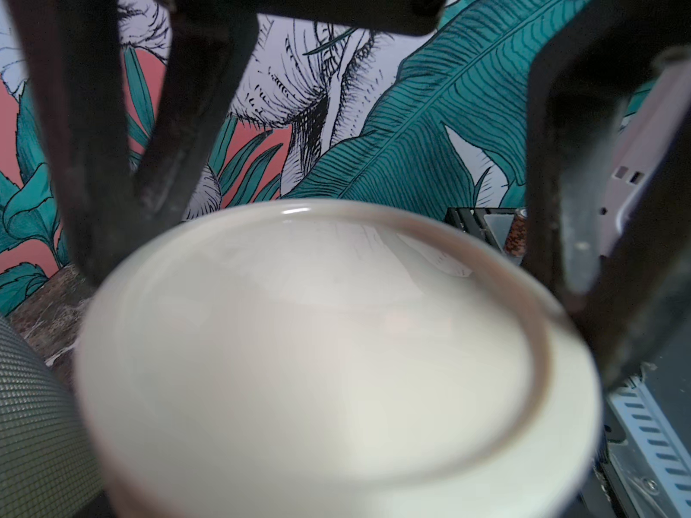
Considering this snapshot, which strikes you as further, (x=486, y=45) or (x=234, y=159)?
(x=234, y=159)

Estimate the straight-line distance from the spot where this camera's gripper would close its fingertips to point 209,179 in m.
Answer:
0.635

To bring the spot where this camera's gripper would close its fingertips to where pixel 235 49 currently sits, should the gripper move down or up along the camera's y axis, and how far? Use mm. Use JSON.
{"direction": "up", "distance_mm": 100}

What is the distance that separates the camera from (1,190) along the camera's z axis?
43.3 centimetres

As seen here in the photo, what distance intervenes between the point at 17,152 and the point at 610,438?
0.878 meters

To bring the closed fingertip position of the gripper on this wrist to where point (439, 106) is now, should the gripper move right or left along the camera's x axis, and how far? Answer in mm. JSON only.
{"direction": "right", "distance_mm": 163}

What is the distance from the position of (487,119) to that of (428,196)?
0.159 metres

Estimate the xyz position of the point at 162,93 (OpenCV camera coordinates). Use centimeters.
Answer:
(-4.9, -4.1, 7.4)

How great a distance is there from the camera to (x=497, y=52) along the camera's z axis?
450 mm

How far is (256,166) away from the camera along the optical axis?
0.593 m

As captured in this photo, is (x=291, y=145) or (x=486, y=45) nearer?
(x=486, y=45)

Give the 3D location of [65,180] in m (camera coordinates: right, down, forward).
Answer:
(-0.059, -0.015, 0.057)

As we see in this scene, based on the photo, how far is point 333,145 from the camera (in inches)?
21.71

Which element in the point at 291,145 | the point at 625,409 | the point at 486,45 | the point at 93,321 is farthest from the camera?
the point at 291,145

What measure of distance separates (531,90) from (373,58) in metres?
0.477

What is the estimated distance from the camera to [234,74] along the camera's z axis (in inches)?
3.00

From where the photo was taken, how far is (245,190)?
2.054ft

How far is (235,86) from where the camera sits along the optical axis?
0.255ft

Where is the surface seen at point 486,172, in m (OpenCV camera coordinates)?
(0.266, -0.154, 0.563)

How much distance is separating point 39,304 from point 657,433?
31.03 inches

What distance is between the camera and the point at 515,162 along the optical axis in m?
0.550

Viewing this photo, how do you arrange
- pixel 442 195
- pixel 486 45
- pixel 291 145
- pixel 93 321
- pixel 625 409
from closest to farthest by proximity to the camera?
1. pixel 93 321
2. pixel 625 409
3. pixel 486 45
4. pixel 291 145
5. pixel 442 195

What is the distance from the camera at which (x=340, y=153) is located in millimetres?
560

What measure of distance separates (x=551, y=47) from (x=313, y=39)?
490 mm

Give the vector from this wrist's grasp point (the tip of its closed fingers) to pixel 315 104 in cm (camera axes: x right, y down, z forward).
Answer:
(-4.9, -30.7, 41.5)

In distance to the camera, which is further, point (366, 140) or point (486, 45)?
point (366, 140)

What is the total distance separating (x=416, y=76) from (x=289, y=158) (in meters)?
0.266
